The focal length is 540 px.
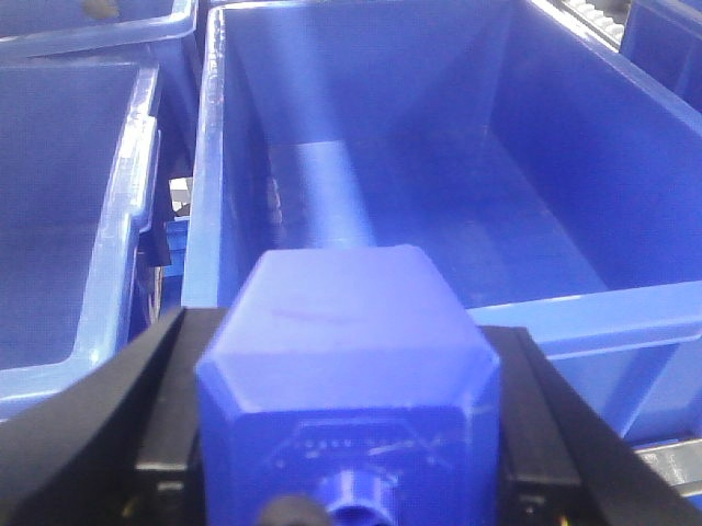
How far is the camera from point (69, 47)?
0.476 meters

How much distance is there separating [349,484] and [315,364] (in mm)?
15

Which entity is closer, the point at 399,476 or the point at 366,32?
the point at 399,476

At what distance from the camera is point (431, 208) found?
0.573 meters

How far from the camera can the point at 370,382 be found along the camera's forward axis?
7.0 centimetres

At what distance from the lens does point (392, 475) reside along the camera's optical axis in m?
0.069

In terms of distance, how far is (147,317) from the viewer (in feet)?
1.099

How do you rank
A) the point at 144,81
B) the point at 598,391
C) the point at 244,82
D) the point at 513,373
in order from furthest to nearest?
the point at 244,82 → the point at 144,81 → the point at 598,391 → the point at 513,373

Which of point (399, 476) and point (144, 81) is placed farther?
point (144, 81)

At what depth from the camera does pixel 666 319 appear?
0.821 ft

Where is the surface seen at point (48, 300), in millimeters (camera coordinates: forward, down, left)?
(486, 55, 260)

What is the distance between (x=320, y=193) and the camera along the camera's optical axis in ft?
1.962

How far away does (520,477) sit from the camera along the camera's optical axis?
69 millimetres

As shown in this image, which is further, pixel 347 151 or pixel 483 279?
pixel 347 151

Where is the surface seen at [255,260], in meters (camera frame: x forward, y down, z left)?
(0.460, 0.018, 0.073)

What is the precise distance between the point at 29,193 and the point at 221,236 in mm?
342

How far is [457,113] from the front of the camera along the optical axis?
2.222 feet

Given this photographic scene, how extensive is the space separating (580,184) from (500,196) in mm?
93

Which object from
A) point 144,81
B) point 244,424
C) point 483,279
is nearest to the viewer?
point 244,424

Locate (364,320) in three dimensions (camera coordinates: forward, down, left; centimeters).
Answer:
(8.4, 1.3, -0.4)

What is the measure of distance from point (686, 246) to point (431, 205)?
0.244 meters
